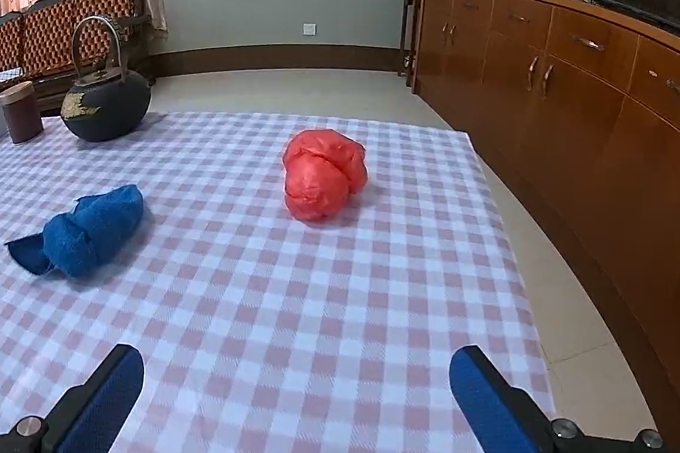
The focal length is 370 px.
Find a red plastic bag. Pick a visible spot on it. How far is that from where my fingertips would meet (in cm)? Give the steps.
Where the fingertips would meet: pixel (299, 342), depth: about 12.9 cm
Red plastic bag: pixel (322, 162), depth: about 31.5 cm
Forward = object depth - fingertip depth = 31.5 - 12.9 = 18.6 cm
Right of the fingertips: about 2.2 cm
Down from the fingertips: about -10.5 cm
Total distance = sqrt(forward^2 + right^2 + down^2) = sqrt(18.6^2 + 2.2^2 + (-10.5)^2) = 21.5 cm
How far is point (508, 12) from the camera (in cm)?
100.5
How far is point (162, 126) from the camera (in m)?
0.512
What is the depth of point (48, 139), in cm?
51.6
